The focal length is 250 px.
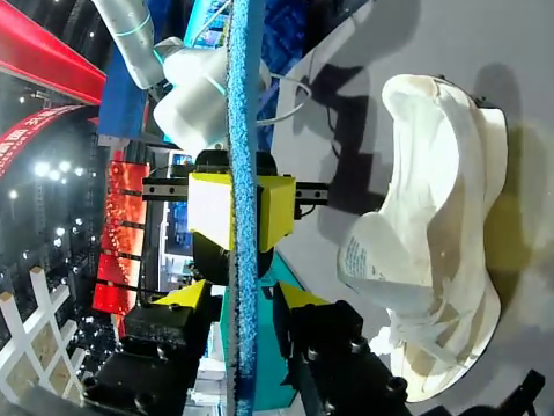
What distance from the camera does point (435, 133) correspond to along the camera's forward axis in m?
0.16

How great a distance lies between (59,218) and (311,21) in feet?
20.91

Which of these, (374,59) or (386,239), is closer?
(386,239)

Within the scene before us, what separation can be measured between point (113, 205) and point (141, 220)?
87.6 cm

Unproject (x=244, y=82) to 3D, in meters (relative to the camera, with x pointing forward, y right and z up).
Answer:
(0.059, -0.008, 0.033)

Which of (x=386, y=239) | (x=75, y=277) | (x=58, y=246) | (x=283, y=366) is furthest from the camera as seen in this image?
(x=75, y=277)

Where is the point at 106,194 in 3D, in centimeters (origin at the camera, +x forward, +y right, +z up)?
(525.2, -438.8, 30.7)

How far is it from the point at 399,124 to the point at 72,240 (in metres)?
6.99

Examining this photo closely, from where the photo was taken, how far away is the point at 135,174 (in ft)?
17.90

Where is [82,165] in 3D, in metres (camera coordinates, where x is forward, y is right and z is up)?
(4.645, -4.828, 1.014)

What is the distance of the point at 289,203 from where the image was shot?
3.91 inches

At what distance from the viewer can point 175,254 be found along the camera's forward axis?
19.102 ft

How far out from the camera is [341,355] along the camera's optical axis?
66mm

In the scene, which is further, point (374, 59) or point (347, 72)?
point (347, 72)

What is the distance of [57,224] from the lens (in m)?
4.02

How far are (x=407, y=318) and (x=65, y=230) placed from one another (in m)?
6.71

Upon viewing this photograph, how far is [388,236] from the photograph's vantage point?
155 millimetres

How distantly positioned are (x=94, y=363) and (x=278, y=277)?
26.731 ft

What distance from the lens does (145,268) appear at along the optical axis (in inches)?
227.38

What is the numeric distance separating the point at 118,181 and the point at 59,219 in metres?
1.91

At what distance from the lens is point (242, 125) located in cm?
6.3

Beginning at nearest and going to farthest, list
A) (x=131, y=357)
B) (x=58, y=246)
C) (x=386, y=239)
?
(x=131, y=357) < (x=386, y=239) < (x=58, y=246)

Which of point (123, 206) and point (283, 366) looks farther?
point (123, 206)
